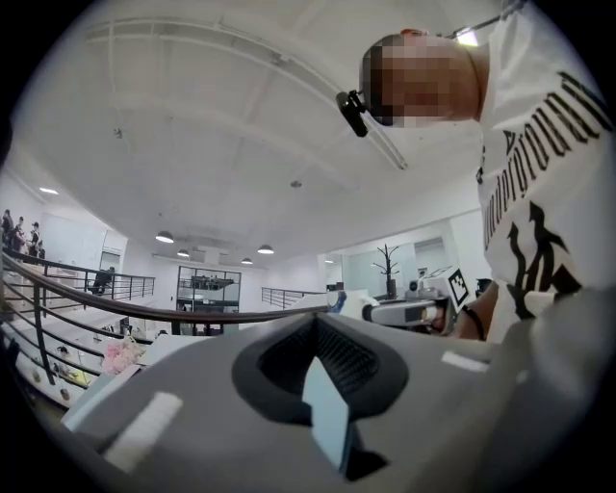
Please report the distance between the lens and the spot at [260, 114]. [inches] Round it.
It's 67 in away.
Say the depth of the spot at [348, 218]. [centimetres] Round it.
It's about 348 cm away.
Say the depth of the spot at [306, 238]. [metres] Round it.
About 4.51 m.
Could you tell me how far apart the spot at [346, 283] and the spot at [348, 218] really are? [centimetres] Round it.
Best guess: 277 cm.
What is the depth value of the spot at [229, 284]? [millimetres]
Approximately 6200 mm.
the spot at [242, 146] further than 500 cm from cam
No
